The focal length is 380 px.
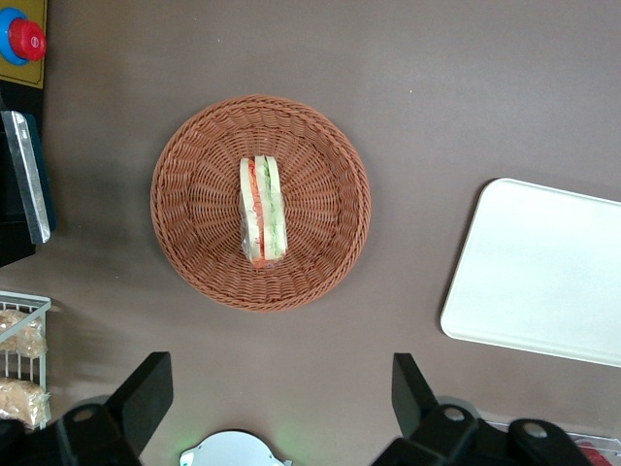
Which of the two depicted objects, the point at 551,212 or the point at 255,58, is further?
the point at 551,212

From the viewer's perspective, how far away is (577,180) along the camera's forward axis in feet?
1.81

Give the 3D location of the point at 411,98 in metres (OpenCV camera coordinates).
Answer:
(0.137, -0.193, 0.519)

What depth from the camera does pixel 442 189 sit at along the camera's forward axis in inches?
21.79

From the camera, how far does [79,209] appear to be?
21.69 inches

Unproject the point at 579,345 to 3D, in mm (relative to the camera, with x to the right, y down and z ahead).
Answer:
(447, 179, 626)

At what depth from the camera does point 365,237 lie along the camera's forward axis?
51.5 cm

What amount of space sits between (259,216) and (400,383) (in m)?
0.35

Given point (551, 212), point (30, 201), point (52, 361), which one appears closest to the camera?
point (30, 201)

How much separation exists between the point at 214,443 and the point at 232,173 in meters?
0.46

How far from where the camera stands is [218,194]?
1.780 feet

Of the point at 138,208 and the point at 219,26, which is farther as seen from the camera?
the point at 138,208

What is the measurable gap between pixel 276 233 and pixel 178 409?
0.40 metres

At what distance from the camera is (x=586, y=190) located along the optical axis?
0.56 metres

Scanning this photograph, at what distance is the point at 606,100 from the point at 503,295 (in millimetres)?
313

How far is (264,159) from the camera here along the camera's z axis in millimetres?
500

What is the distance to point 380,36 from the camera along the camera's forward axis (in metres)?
0.50

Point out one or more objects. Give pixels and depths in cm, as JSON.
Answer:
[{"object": "sandwich", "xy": [261, 209], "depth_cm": 46.5}, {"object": "round reddish-brown basket", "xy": [195, 244], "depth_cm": 55.3}, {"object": "cream tray", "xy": [542, 272], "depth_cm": 59.0}]
